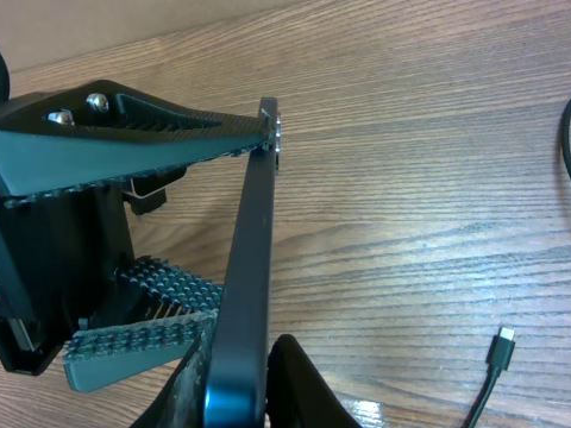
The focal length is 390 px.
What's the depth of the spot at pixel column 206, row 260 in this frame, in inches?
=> approximately 14.3 in
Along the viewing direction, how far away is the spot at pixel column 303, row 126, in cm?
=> approximately 37.4 cm
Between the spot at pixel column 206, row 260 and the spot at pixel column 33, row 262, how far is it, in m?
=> approximately 0.243 m
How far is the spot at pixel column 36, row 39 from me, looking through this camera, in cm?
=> approximately 49.2 cm
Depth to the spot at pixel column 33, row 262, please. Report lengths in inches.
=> approximately 4.8 in
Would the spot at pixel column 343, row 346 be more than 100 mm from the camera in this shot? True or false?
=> true
